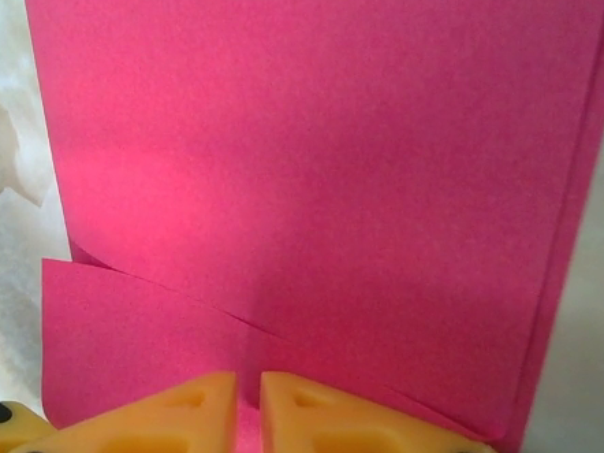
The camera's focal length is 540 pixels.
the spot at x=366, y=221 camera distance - 6.8 centimeters.
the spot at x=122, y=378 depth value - 12.3 centimeters.
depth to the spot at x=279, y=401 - 7.9 centimeters.
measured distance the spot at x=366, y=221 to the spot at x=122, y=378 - 8.2 centimeters.
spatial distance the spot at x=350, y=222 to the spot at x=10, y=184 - 10.2 centimeters.
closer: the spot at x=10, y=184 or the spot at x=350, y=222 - The spot at x=350, y=222.
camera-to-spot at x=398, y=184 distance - 6.4 centimeters.
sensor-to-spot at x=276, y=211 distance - 7.7 centimeters.
